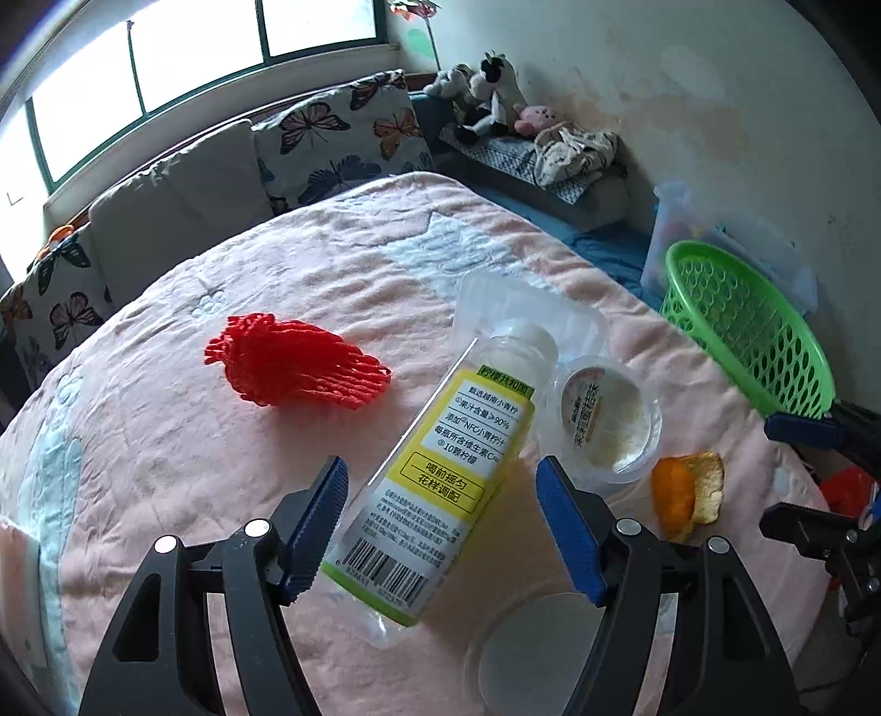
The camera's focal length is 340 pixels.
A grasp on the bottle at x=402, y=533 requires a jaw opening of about 4 cm.
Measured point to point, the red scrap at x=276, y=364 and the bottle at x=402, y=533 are 13 cm apart.
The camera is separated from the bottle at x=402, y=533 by 11 cm.
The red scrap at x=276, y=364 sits 18 cm from the camera.
